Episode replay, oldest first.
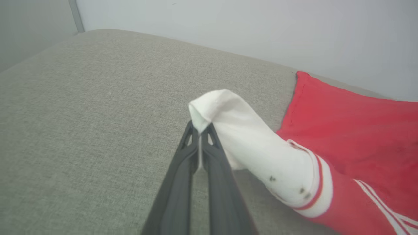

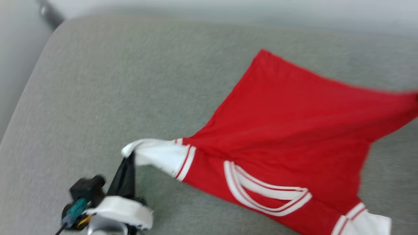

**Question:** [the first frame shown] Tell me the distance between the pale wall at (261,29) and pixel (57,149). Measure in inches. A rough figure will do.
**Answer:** around 23 in

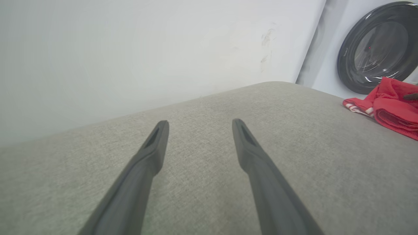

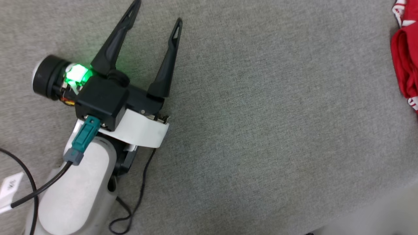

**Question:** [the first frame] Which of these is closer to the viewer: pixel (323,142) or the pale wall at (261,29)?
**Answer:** pixel (323,142)

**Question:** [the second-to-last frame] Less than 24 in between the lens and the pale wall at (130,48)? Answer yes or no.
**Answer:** yes

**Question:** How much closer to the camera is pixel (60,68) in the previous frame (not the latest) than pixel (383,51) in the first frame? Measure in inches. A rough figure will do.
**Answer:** 9 in

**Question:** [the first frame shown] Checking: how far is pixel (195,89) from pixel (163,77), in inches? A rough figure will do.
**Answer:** around 2 in

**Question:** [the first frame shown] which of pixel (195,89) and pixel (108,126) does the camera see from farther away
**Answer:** pixel (195,89)

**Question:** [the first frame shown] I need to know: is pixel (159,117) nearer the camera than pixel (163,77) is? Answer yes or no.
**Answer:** yes

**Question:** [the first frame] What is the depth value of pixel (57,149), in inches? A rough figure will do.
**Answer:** around 6 in

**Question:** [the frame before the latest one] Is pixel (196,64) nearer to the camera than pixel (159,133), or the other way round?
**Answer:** pixel (159,133)

